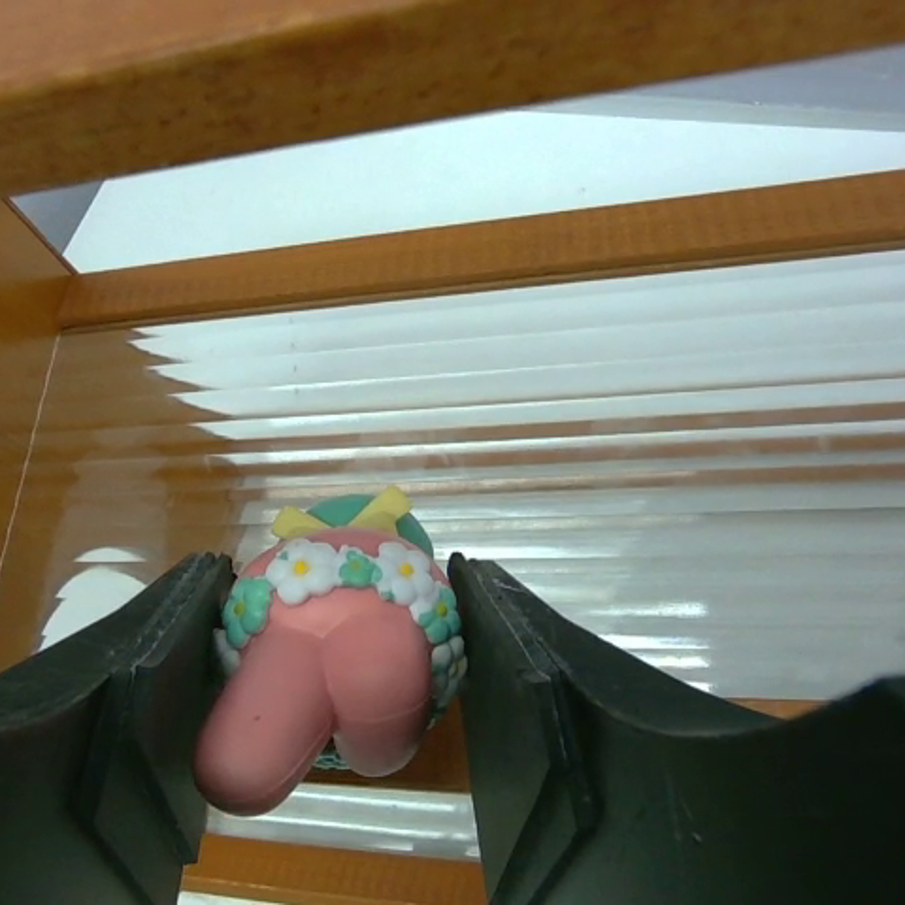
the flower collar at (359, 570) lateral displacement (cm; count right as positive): 0.5
